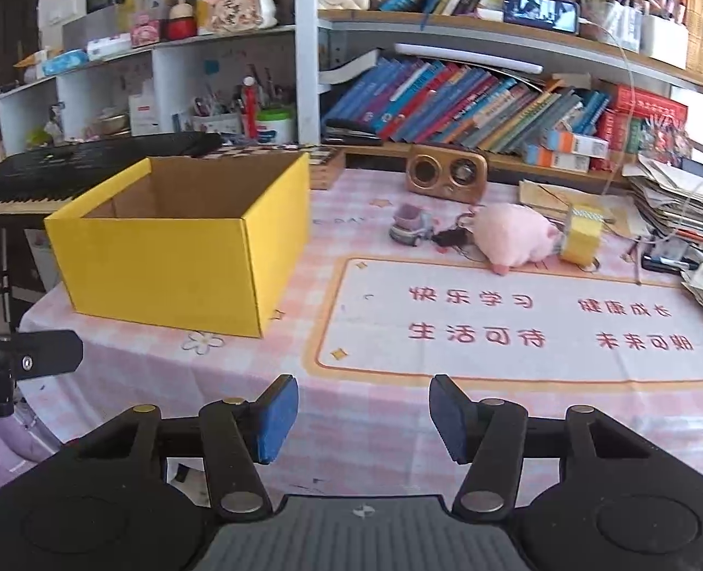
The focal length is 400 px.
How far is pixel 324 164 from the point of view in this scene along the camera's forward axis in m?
0.69

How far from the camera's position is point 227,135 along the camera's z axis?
97.2 cm

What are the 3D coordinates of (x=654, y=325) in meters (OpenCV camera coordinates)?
(0.351, 0.047, 0.378)

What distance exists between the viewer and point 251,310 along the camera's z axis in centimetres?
35.4

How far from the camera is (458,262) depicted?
49.7 cm

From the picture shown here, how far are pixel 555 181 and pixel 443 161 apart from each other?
1.038ft

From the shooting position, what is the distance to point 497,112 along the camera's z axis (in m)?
0.79

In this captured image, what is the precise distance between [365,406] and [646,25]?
0.88 metres

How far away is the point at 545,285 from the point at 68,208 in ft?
1.82

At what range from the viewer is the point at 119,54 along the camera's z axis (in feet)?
2.74

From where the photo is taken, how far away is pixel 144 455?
6.3 centimetres

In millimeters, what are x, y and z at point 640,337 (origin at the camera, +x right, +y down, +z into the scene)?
(316, 57, 364)

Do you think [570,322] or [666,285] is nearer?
[570,322]

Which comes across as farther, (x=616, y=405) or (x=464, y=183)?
(x=464, y=183)

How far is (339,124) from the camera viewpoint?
0.84 m

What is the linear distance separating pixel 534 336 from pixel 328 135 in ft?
2.10

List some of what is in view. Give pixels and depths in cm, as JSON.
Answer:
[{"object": "yellow box", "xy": [185, 251], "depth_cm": 32.6}, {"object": "pink plush toy", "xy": [513, 237], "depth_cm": 45.0}, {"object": "mat", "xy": [513, 321], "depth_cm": 39.4}]

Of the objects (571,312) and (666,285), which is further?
(666,285)
